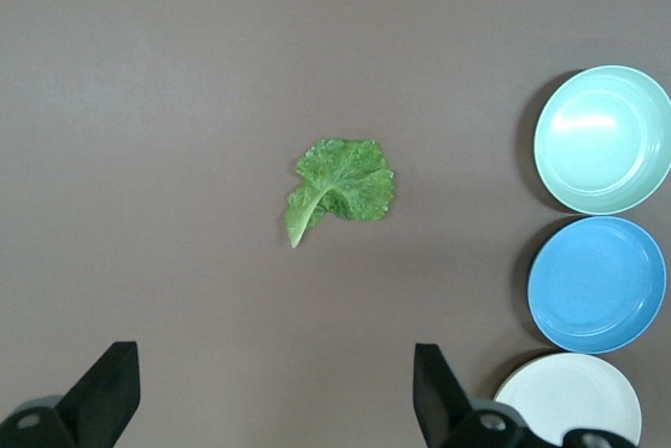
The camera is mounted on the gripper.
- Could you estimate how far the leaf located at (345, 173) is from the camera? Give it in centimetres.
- That's 62.2 centimetres.
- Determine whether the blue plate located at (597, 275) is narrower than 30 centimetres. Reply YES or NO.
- YES
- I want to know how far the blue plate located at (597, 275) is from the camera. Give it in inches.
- 26.1 inches from the camera.
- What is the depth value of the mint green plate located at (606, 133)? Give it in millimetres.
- 636 millimetres or so.
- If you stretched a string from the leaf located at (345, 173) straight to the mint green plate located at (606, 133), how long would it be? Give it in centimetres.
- They're about 36.4 centimetres apart.
